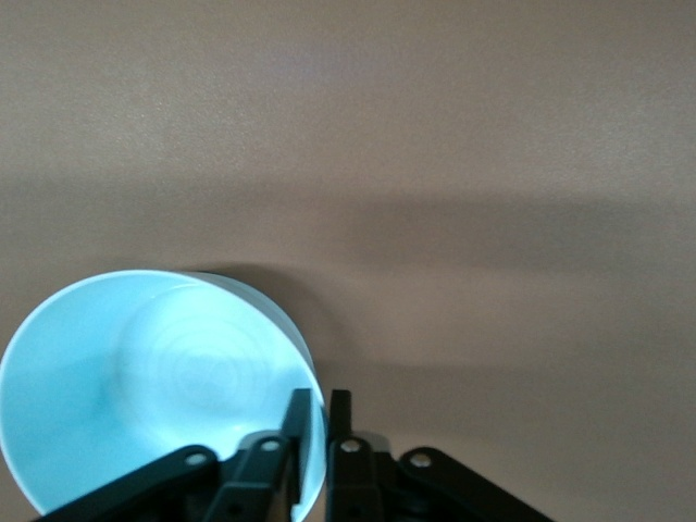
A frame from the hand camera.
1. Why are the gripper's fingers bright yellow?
They aren't yellow; the gripper's fingers are black.
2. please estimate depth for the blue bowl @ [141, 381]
Its depth is about 7.6 in.
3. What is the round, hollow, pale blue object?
It looks like a cup or bowl, seen from its open end.
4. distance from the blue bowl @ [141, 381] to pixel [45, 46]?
Somewhere around 5.8 in.
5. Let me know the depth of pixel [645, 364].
Somewhere near 7.3 in.
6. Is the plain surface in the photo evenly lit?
No, it has soft shadow bands running across it.
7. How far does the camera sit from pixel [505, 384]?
About 7.4 in from the camera.
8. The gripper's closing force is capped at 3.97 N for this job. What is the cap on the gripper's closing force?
3.97 N
